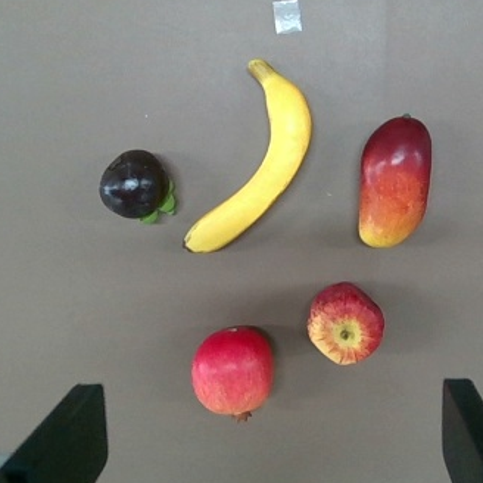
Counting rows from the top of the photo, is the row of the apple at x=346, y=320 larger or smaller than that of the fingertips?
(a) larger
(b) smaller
b

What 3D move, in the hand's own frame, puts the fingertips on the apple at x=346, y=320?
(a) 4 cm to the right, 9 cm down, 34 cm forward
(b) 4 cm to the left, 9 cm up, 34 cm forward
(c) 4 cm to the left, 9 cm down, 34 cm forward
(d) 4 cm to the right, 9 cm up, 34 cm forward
a

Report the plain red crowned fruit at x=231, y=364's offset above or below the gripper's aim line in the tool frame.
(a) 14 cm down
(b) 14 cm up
a

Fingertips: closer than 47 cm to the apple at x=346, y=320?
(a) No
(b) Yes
b

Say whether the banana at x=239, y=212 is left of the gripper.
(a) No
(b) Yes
b

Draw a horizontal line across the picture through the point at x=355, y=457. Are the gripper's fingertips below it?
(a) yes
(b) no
b

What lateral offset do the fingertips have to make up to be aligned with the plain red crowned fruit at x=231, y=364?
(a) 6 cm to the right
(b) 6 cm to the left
b

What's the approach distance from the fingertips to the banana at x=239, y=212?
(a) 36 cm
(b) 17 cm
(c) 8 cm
a

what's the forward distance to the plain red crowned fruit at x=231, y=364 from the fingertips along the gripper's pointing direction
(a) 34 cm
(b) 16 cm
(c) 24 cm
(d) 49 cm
a

